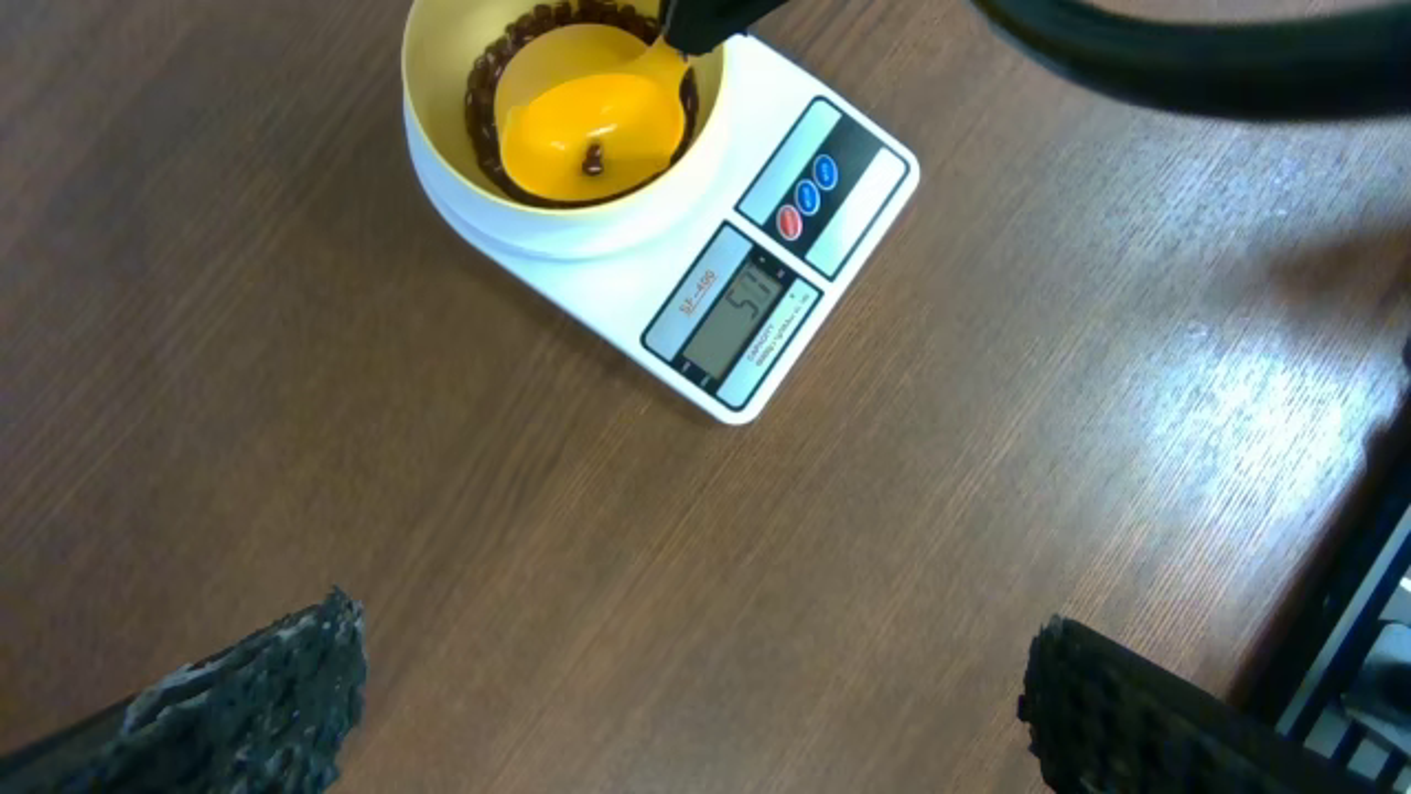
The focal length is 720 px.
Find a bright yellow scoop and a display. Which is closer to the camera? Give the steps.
Bright yellow scoop: pixel (589, 117), depth ≈ 23.5 cm
Display: pixel (737, 316), depth ≈ 31.9 cm
Compare the depths: 23.5 < 31.9
Closer: bright yellow scoop
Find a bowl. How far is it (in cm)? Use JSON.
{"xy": [561, 230], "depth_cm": 29.0}
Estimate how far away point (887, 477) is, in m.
0.332
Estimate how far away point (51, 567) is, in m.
0.324
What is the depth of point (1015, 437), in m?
0.334
